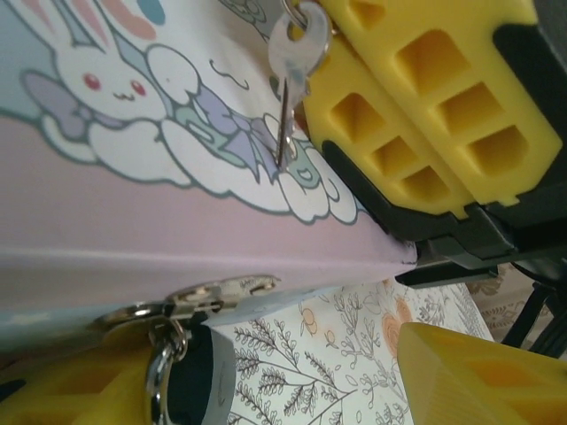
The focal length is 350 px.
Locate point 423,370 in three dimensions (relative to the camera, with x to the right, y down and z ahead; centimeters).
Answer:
(3.1, 3.6, 7.8)

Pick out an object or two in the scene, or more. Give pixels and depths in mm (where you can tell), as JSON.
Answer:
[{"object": "padlock", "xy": [197, 381]}, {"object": "small silver key", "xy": [288, 80], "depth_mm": 67}, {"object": "pastel cartoon tin", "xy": [177, 221]}]

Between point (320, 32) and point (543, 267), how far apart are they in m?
0.100

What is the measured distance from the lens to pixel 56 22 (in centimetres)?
4.0

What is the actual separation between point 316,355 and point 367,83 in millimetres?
143

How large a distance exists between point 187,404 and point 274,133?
0.219 ft

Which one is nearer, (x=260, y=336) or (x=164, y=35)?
(x=164, y=35)

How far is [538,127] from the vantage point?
0.061 m

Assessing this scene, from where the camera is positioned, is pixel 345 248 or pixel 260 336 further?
pixel 260 336

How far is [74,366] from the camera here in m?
0.070

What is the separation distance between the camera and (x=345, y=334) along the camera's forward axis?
0.204 meters

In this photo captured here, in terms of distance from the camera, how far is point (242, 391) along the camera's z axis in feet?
0.423

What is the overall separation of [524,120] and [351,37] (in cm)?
3.5

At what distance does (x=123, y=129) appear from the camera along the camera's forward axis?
42 millimetres

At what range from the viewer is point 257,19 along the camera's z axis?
0.089 m

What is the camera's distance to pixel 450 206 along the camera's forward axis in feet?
0.270

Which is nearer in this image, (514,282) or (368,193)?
(368,193)

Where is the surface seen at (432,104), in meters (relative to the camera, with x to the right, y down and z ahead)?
(0.028, -0.021, 0.066)
